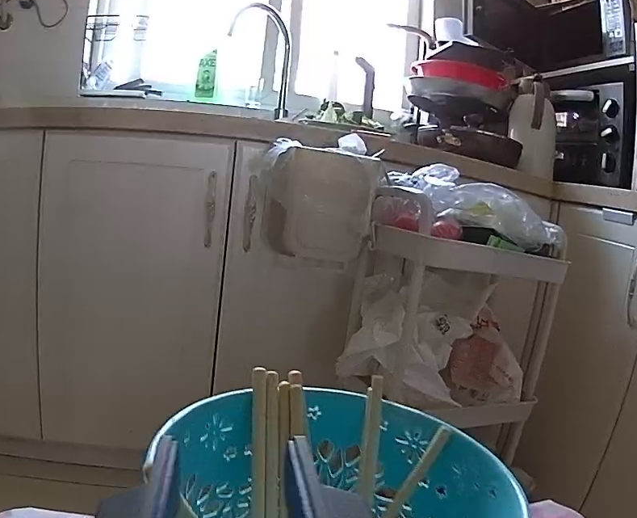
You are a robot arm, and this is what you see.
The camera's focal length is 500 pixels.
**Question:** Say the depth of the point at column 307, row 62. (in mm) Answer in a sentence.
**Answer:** In camera coordinates, the point at column 307, row 62 has a depth of 1543 mm.

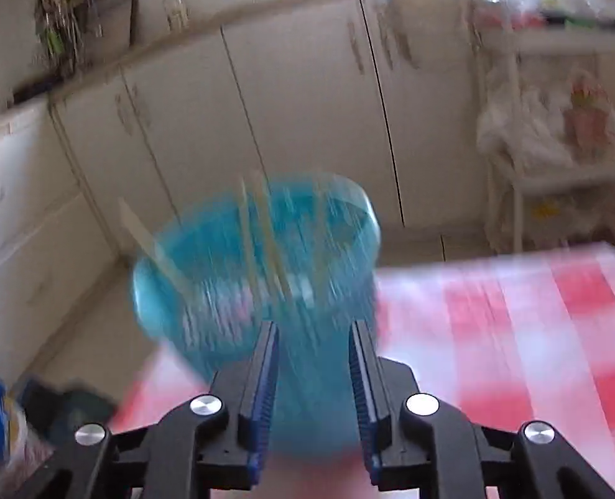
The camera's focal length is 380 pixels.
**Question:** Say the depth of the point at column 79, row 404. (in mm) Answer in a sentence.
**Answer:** In camera coordinates, the point at column 79, row 404 has a depth of 892 mm.

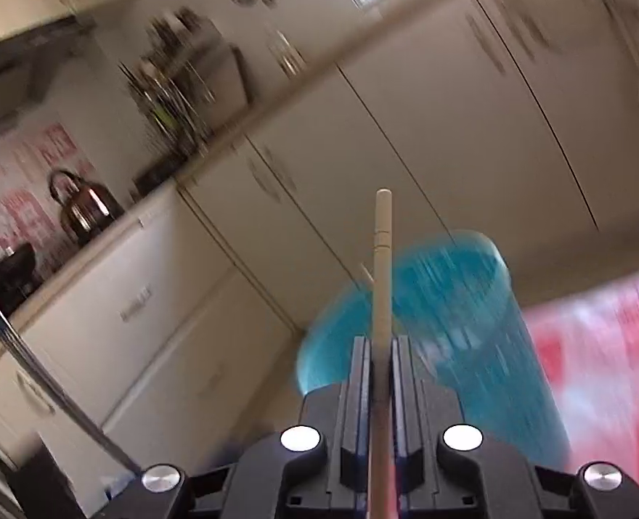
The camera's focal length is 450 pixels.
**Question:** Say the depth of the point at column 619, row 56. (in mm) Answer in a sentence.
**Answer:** In camera coordinates, the point at column 619, row 56 has a depth of 694 mm.

